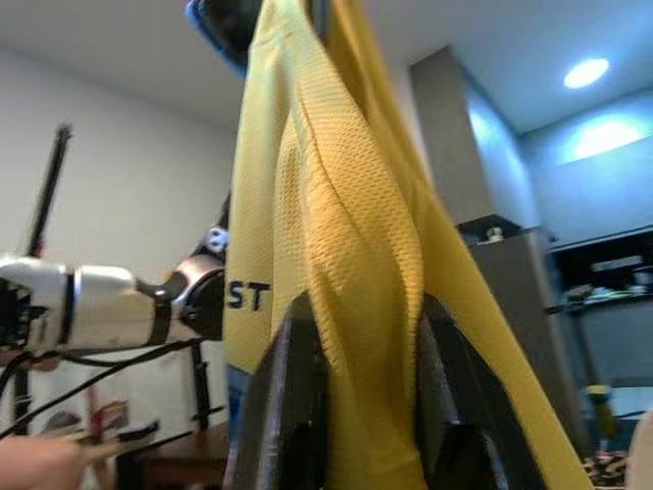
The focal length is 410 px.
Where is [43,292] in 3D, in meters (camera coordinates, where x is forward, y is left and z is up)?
(0.296, 0.201, -0.036)

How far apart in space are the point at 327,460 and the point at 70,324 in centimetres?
30.6

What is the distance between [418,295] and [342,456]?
33 millimetres

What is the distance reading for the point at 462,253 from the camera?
4.75 inches

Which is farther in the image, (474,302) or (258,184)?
(258,184)

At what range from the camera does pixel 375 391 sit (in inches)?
3.13

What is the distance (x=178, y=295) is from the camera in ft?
1.174

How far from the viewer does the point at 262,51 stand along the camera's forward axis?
6.36 inches

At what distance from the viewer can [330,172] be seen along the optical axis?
3.80 inches

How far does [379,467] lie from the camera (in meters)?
0.075

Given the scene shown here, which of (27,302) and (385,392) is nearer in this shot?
(385,392)

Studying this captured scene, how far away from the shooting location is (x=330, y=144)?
0.101 meters

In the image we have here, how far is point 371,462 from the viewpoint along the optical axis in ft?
0.247

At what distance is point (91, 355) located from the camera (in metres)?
0.343

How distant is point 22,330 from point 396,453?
31.0cm

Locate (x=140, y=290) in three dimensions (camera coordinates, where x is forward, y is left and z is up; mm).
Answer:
(344, 153, -41)

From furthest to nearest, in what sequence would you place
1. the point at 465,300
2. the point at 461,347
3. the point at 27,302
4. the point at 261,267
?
the point at 27,302
the point at 261,267
the point at 465,300
the point at 461,347

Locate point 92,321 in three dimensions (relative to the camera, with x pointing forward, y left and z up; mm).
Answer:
(318, 178, -61)

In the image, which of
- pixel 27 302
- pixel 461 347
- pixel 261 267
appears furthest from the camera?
pixel 27 302

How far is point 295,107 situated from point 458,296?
71mm

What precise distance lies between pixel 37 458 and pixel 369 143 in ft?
3.824

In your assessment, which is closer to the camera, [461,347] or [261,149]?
[461,347]

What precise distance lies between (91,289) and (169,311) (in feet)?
0.209
